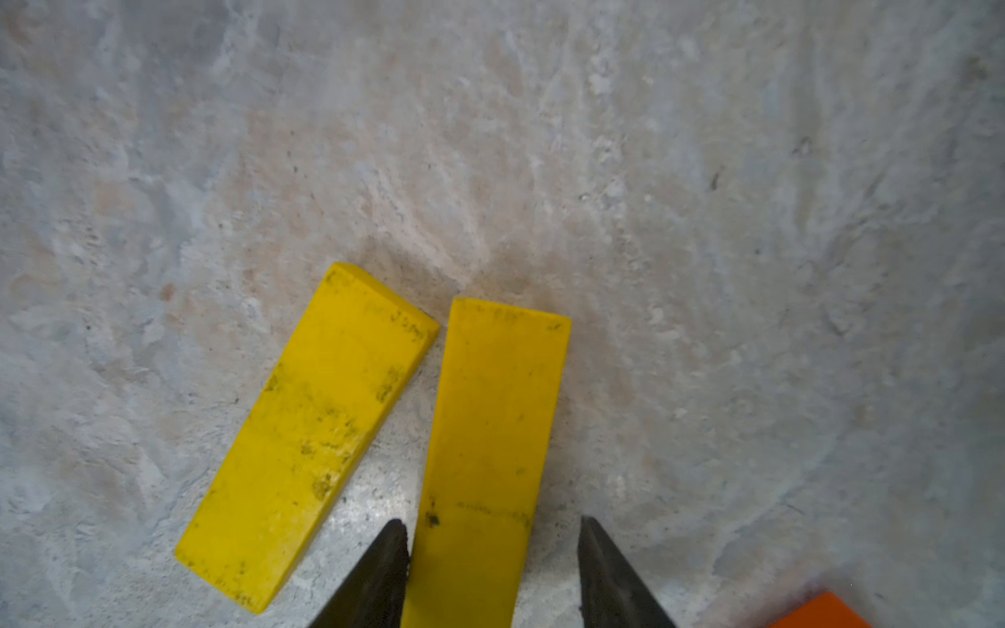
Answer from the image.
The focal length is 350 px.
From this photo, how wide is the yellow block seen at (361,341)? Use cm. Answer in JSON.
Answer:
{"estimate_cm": 3.0}
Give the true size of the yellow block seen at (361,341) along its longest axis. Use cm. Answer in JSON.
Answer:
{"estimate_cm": 9.3}
